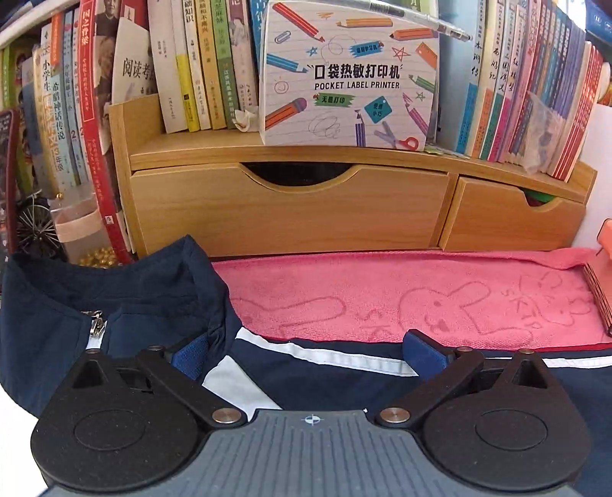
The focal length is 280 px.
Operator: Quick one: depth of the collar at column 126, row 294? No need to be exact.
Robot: Approx. 16 cm
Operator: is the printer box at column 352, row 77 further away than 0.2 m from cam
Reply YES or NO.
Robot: NO
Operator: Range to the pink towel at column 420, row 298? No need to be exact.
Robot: Approx. 19 cm
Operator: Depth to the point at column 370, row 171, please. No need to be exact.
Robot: Approx. 18 cm
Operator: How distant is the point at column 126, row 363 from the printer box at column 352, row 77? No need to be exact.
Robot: Approx. 18 cm
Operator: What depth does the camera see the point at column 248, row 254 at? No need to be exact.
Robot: Approx. 21 cm
